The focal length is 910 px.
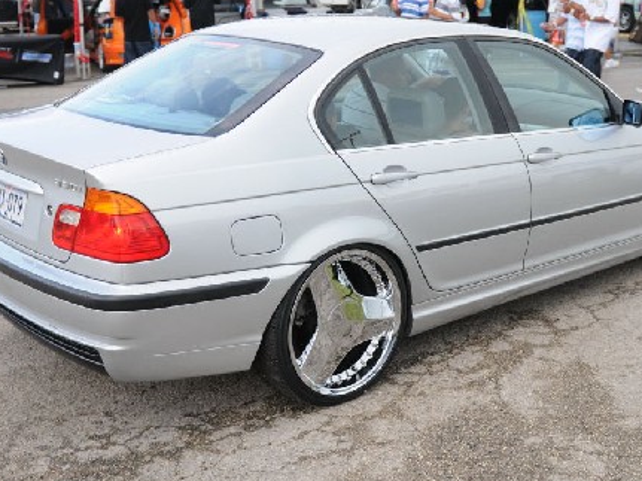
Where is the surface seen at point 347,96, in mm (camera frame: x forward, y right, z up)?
(3582, 106, 569)

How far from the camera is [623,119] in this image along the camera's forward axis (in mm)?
4526

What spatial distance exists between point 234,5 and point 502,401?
19.9 meters

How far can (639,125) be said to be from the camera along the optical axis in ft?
14.9

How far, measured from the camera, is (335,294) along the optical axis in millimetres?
3511

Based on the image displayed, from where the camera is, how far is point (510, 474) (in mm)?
3052

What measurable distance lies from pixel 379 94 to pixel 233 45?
0.72 m

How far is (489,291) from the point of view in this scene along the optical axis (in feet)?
13.2

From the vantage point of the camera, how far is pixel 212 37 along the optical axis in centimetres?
410

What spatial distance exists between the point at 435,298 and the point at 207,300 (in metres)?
1.13

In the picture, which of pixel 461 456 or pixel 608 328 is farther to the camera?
pixel 608 328

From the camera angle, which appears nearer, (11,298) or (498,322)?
(11,298)

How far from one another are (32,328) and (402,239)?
141 cm

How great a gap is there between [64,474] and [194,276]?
2.61 ft

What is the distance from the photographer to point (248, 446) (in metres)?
3.28

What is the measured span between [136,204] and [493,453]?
58.8 inches

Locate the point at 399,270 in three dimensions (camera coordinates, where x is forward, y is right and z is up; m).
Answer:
(3.63, 0.31, -0.12)

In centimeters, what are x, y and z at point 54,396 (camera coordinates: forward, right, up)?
(370, -106, -62)

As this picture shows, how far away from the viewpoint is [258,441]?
331cm

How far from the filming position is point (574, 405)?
3.53 meters

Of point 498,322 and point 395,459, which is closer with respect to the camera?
point 395,459
